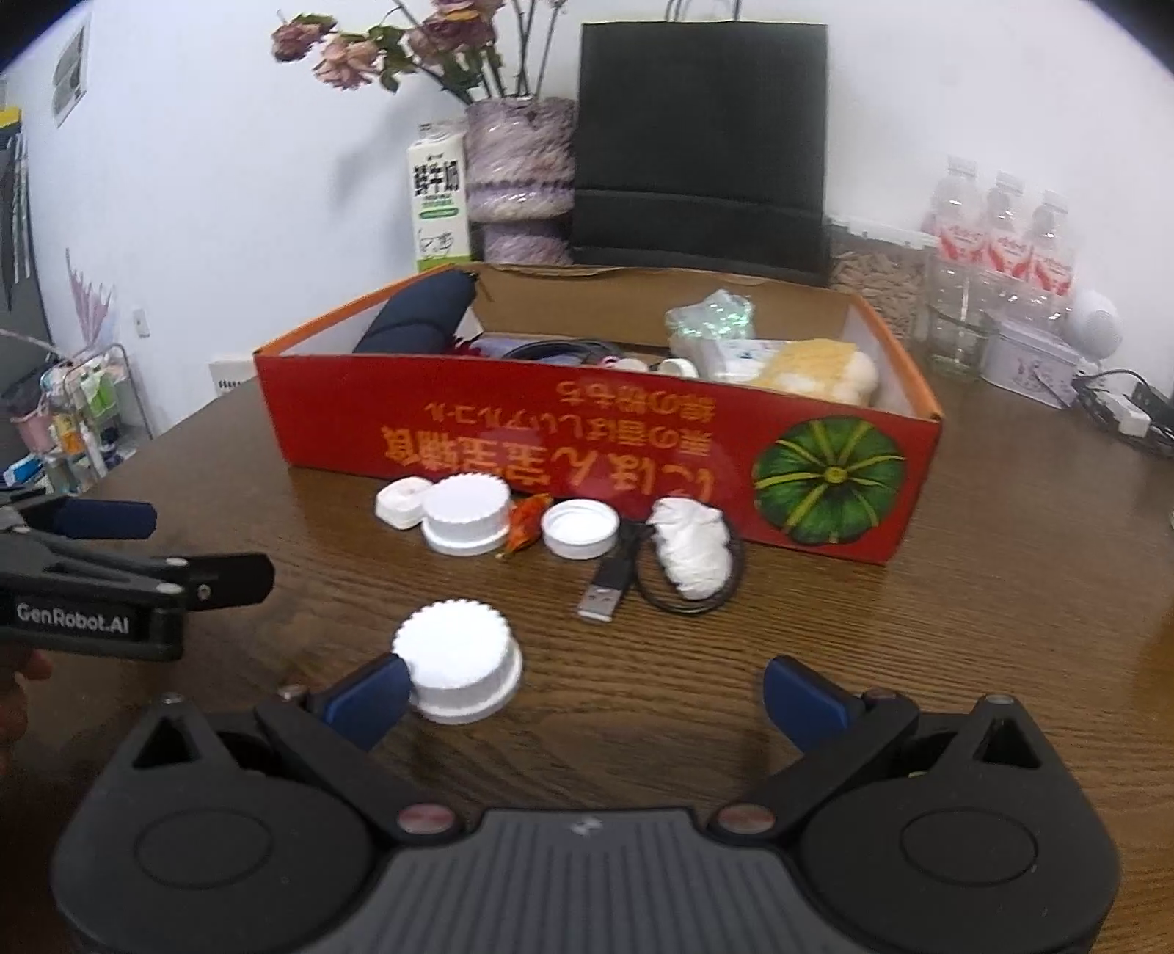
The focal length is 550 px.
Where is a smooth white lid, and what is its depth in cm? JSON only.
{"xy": [580, 529], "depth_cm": 22.2}
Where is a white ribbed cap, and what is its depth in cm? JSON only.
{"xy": [459, 672], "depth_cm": 15.6}
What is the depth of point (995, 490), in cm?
26.5
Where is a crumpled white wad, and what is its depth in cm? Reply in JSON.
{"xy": [694, 547], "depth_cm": 19.3}
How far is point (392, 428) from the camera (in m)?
0.245
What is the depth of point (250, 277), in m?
0.858
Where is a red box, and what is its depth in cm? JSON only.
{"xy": [514, 434], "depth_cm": 22.6}
